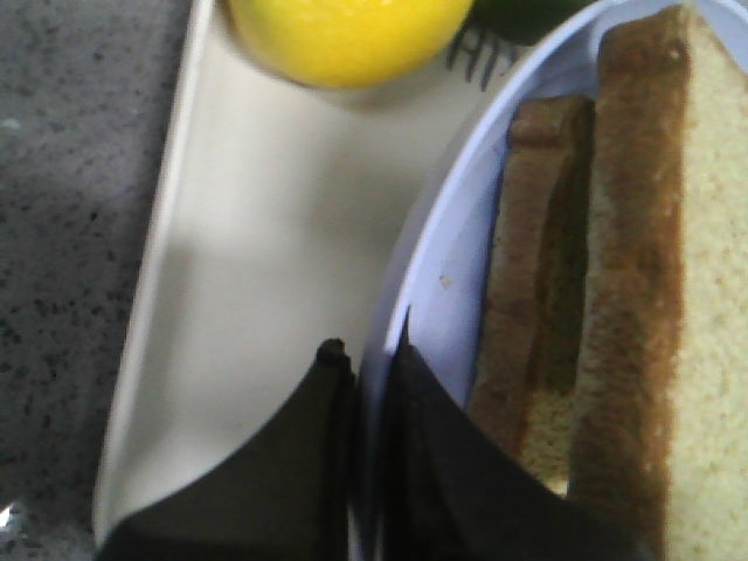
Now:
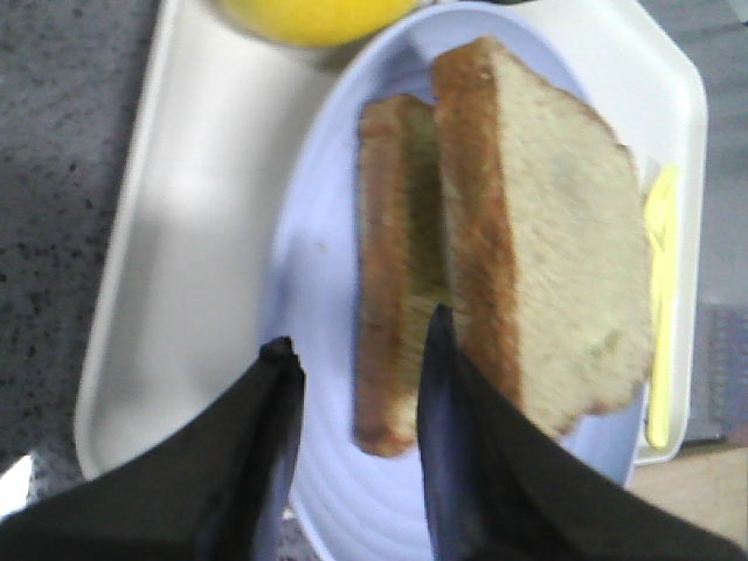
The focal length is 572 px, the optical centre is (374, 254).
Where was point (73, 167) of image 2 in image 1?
[93, 216]
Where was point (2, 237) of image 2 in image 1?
[17, 295]
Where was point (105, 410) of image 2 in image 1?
[127, 486]
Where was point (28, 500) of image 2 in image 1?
out of view
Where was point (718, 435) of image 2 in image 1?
hidden
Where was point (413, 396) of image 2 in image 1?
hidden
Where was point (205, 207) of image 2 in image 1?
[231, 256]
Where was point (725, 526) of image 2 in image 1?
out of view
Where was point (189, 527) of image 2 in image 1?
on the gripper
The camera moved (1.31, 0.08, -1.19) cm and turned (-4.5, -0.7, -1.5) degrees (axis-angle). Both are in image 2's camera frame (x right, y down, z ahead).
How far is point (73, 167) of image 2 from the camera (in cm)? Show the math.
Same point in image 1: (93, 216)
Lens distortion: small
With the camera's turn undone = (93, 216) rotated by (4.5, 0.7, 1.5) degrees = (101, 164)
Shift in x = 101 − 73 = 28 px
Pixels from centre = 101 − 374 = -273 px
Depth = (focal length × move right − pixels from centre × move ahead) / shift = (572 × 1.31 − (-273) × (-1.19)) / 28 = (749.32 − 324.87) / 28 = 424.45 / 28 = 15.2 cm
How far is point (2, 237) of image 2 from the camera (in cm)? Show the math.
Same point in image 1: (17, 295)
Lens distortion: small
With the camera's turn undone = (17, 295) rotated by (4.5, 0.7, 1.5) degrees = (27, 241)
Shift in x = 27 − 2 = 25 px
Pixels from centre = 27 − 374 = -347 px
Depth = (focal length × move right − pixels from centre × move ahead) / shift = (572 × 1.31 − (-347) × (-1.19)) / 25 = (749.32 − 412.93) / 25 = 336.39 / 25 = 13.5 cm
